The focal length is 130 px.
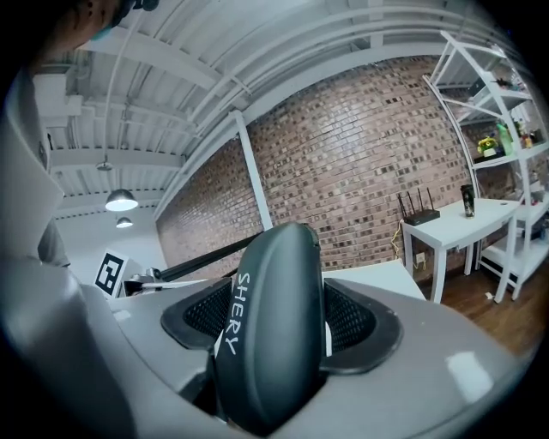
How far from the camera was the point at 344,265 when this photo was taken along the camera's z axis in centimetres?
112.2

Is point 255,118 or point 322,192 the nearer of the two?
point 322,192

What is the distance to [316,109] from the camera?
40.26 inches

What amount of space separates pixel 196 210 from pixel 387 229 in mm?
2821

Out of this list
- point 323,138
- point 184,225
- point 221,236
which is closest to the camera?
point 323,138

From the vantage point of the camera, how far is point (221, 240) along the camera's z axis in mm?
1947

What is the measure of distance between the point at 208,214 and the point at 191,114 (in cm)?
149.9

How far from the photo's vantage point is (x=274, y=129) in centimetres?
126.9

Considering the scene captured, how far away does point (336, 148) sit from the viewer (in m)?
1.02

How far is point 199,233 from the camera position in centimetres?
227.7

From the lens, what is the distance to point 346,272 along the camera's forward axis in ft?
1.67

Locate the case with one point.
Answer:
(269, 326)

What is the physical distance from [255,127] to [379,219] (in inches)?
65.20

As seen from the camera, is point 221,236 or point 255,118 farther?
point 221,236

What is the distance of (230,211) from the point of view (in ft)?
5.76

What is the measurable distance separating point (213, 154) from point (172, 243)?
315.2cm

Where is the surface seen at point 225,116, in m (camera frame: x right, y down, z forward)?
(-0.779, -1.536, 1.587)

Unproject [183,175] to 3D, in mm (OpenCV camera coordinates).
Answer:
(-1908, -866, 2241)
